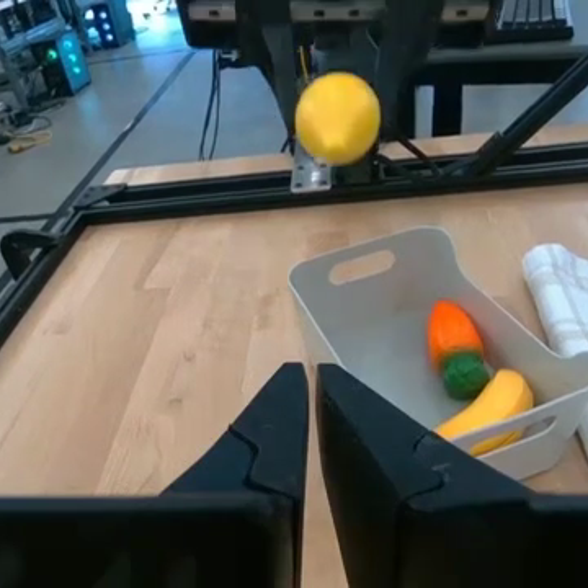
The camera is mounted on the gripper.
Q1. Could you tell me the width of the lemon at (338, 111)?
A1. 4.1 centimeters.

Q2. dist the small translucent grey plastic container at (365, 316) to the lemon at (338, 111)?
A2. 22.3 centimeters.

